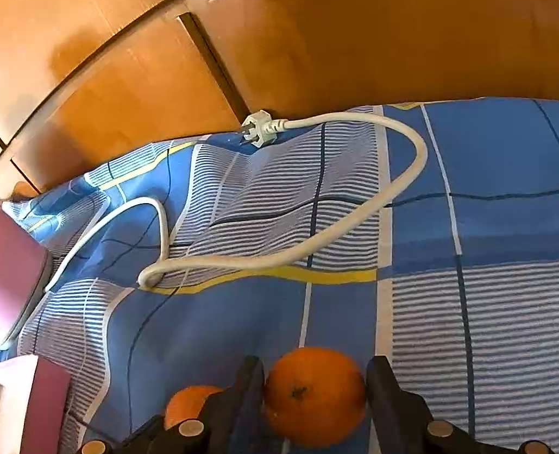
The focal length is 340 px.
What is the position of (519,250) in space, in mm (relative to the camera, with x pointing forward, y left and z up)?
(128, -112, -7)

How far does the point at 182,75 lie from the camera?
28.0cm

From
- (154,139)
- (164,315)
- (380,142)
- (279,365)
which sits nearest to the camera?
(279,365)

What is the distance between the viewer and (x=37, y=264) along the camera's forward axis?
0.307 m

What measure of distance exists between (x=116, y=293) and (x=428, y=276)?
190 mm

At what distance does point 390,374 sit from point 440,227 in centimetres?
8.6

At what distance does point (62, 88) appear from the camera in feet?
0.982

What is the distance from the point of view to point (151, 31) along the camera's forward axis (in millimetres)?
251

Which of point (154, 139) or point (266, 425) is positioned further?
point (154, 139)

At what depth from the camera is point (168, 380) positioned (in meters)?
0.158

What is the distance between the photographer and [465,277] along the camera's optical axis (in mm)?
131

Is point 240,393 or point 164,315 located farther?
point 164,315

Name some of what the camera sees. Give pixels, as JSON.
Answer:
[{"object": "pink-and-white box", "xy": [18, 418]}, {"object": "white power cable", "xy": [352, 218]}]

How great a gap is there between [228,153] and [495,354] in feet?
0.837

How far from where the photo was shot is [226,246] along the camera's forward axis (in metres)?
0.199

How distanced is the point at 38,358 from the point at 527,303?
0.283 meters

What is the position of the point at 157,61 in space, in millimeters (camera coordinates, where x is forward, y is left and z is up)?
(272, 116, 157)

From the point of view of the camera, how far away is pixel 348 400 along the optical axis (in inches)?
3.95
